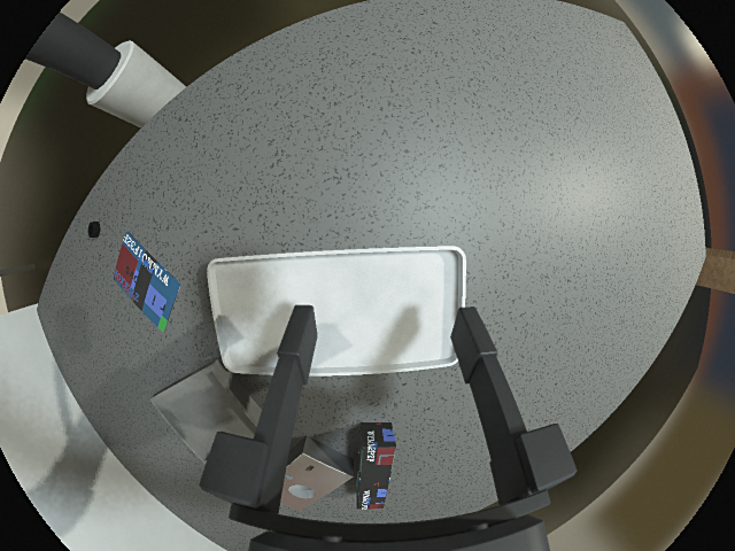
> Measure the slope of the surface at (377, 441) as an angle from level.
About 89 deg
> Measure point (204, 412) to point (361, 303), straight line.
About 7.1 in
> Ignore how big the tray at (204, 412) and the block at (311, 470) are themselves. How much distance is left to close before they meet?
About 0.6 in
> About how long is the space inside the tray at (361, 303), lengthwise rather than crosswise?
About 6.9 in
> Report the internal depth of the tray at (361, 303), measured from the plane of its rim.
About 0.3 in
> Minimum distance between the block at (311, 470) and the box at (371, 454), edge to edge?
About 0.2 in
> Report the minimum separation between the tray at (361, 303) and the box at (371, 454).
About 2.1 in
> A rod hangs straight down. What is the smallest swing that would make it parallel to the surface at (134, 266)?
About 90 deg
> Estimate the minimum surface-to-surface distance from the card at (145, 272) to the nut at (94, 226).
About 1.8 in
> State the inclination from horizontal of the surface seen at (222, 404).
About 0 deg
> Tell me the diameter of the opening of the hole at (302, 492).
About 1.0 in
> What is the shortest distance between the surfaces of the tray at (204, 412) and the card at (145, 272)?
About 1.7 in
